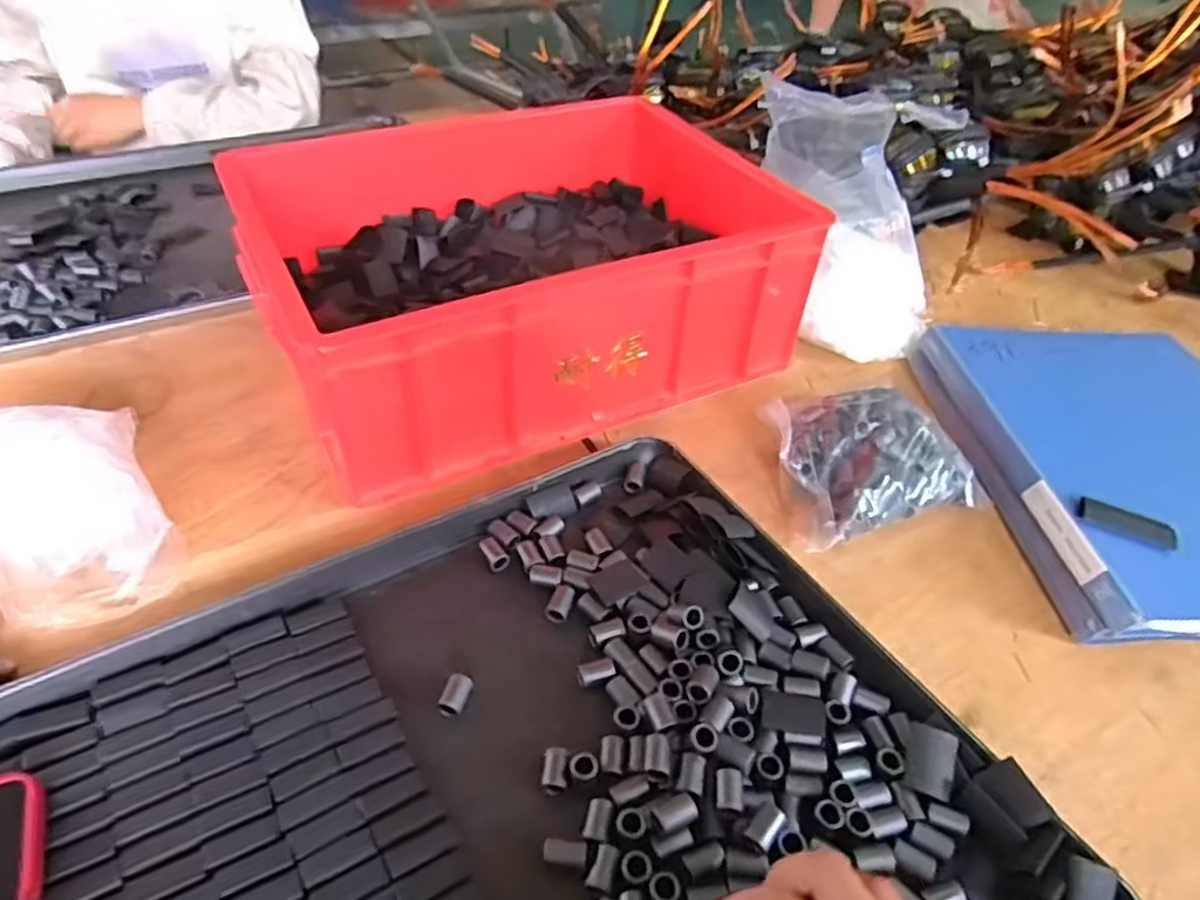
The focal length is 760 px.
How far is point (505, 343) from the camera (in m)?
0.57
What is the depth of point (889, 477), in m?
0.53
